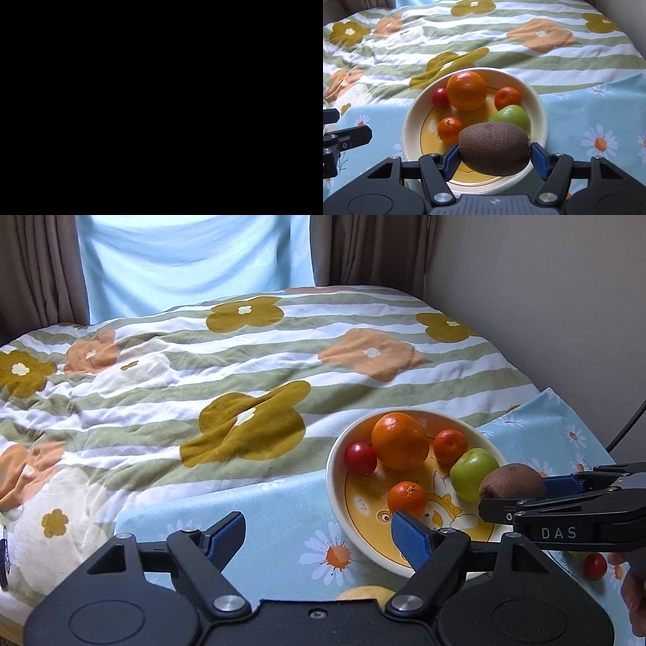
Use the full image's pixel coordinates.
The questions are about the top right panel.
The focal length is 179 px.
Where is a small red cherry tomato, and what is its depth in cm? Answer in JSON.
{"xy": [440, 97], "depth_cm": 26.5}
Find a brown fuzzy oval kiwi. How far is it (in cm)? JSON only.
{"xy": [494, 149], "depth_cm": 11.7}
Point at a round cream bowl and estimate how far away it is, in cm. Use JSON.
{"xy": [410, 121], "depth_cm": 24.2}
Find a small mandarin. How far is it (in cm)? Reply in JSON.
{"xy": [507, 97], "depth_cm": 24.4}
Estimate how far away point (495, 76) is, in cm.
28.1
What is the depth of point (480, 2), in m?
0.908
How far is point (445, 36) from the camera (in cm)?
77.3
